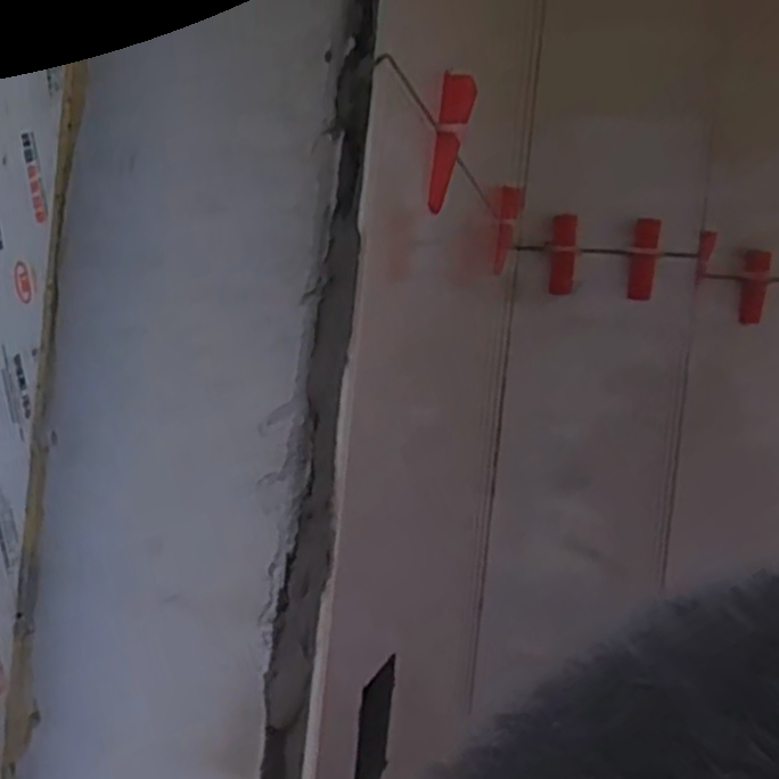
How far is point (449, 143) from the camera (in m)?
0.463
